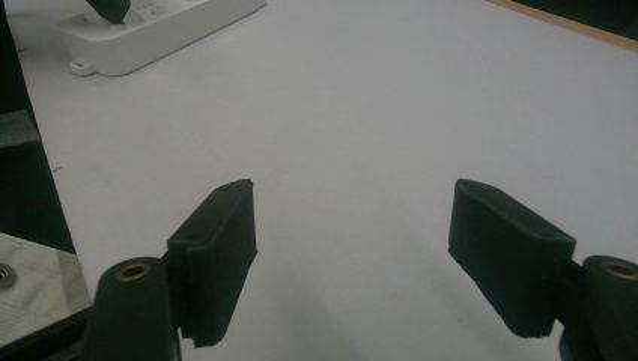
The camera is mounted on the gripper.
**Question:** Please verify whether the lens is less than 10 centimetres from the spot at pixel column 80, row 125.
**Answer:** no

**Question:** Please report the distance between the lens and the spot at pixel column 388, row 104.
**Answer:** approximately 26.5 centimetres

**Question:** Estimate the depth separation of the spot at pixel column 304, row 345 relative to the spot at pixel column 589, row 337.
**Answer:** approximately 7.5 centimetres

